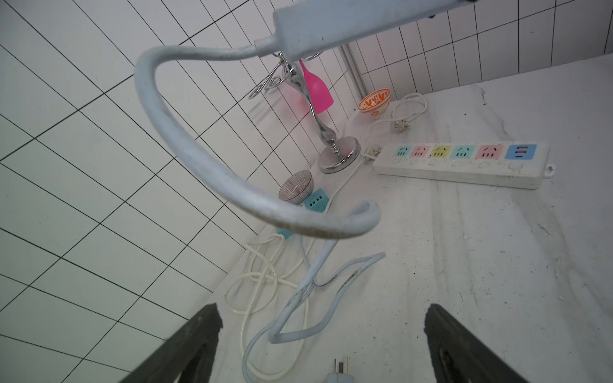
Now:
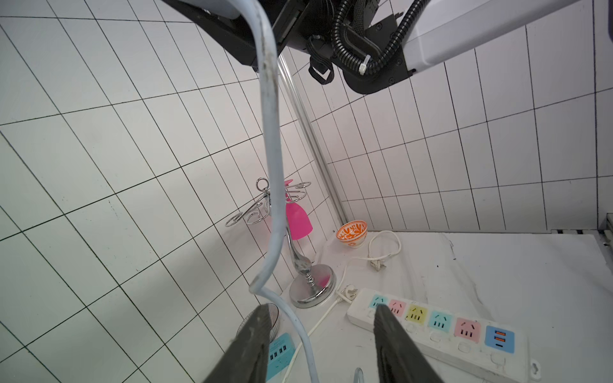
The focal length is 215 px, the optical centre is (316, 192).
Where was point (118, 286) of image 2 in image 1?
[173, 159]
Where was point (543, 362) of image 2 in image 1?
[559, 165]
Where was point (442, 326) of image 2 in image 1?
[464, 154]
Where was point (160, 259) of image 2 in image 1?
[199, 136]
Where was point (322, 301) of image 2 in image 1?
[348, 165]
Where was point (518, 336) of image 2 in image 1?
[540, 146]
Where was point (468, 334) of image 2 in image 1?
[489, 155]
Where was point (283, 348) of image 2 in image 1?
[320, 197]
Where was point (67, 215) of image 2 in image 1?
[107, 94]
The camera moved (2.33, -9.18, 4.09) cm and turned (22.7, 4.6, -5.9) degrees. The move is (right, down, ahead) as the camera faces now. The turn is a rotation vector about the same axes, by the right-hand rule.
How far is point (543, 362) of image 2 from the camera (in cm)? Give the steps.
Same point in image 1: (559, 165)
Lens distortion: small, but non-square pixels can throw off triangulation
Depth by eye ~ 30.0 cm
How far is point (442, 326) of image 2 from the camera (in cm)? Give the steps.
Same point in image 1: (464, 154)
Lens distortion: small, but non-square pixels can throw off triangulation
Depth by eye ~ 37.0 cm
